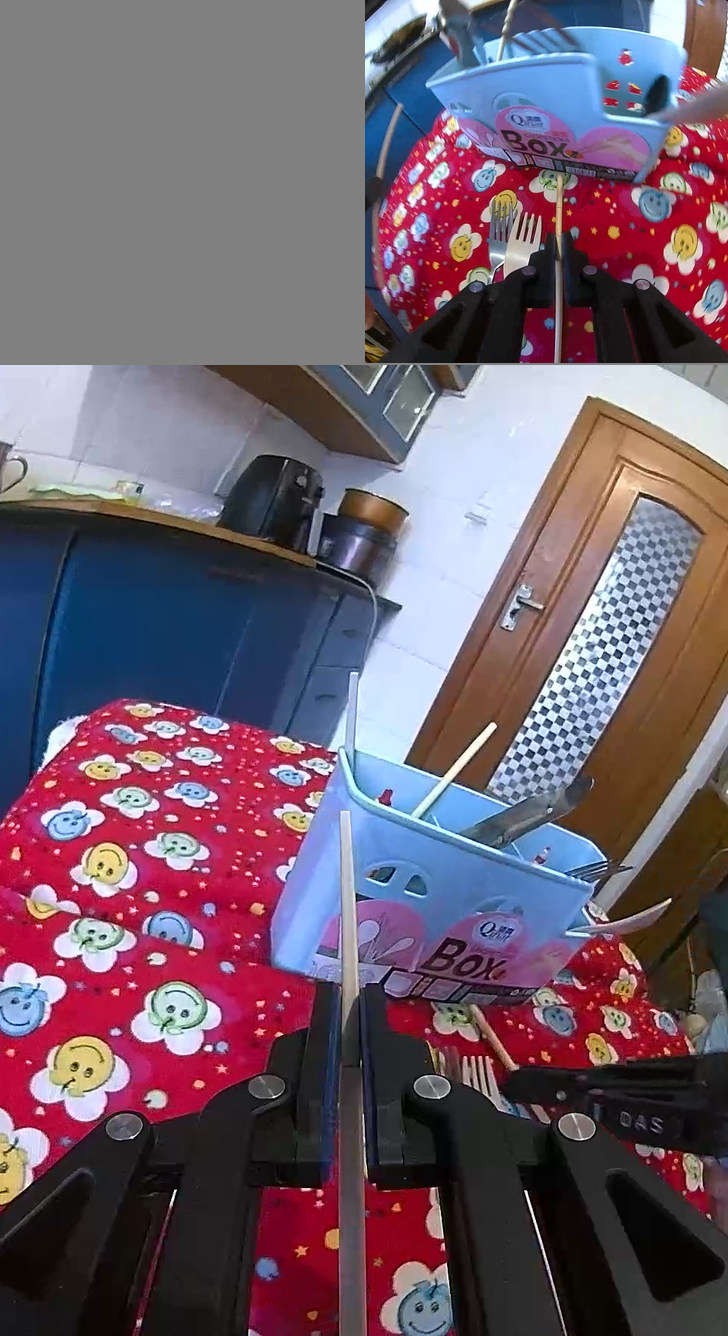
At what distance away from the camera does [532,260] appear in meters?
0.088

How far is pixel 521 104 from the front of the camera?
3.74 inches

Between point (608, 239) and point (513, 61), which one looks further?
point (608, 239)

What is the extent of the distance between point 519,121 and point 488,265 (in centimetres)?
11.7

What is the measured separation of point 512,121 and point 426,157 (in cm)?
21.2

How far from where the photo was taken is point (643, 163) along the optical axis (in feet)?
0.357

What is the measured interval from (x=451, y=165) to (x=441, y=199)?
0.048 m

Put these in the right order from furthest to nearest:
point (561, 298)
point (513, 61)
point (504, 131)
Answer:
point (504, 131) → point (561, 298) → point (513, 61)

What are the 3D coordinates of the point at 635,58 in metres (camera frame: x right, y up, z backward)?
(0.062, 0.092, -0.087)

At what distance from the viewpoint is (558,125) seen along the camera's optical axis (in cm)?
10.2

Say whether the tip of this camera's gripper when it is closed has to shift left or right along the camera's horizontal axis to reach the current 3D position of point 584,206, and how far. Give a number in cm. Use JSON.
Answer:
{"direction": "right", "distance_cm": 2.1}

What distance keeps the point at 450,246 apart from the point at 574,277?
13.4 centimetres

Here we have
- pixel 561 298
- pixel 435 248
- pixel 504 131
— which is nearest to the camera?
pixel 561 298

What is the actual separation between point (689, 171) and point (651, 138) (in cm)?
10.3

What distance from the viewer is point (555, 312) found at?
0.315ft

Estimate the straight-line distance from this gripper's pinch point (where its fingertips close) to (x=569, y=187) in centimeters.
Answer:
4.6

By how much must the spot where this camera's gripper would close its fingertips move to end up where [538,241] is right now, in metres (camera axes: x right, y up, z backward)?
(-0.016, 0.000, -0.002)

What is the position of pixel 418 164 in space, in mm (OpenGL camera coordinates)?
(-217, 32, -231)

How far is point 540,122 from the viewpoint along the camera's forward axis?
0.105 meters

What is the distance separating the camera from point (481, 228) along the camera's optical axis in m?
0.148

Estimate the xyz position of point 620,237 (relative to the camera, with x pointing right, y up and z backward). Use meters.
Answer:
(0.054, -0.041, -0.113)

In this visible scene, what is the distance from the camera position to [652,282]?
0.089m

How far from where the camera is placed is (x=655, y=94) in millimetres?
96

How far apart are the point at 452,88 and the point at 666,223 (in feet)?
0.623

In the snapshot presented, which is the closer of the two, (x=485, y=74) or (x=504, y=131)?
(x=485, y=74)

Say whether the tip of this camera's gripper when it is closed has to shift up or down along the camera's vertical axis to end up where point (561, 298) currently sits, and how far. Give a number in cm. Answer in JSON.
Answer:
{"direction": "down", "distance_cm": 3.6}

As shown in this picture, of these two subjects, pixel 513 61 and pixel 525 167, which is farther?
pixel 525 167
